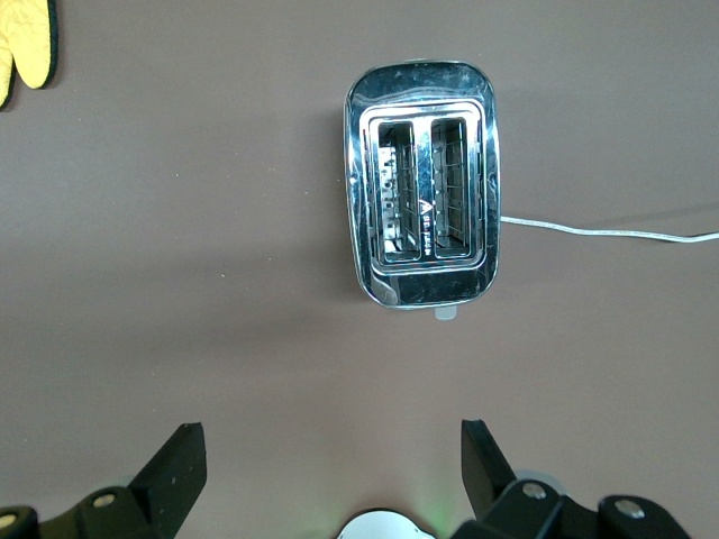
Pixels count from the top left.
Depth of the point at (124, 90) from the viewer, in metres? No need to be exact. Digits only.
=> 0.59
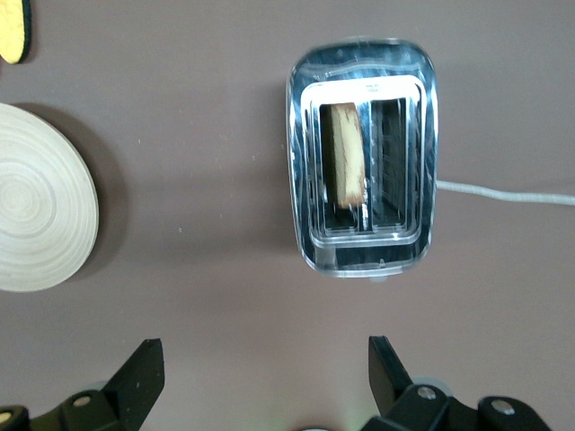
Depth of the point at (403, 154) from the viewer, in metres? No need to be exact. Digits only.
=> 0.37
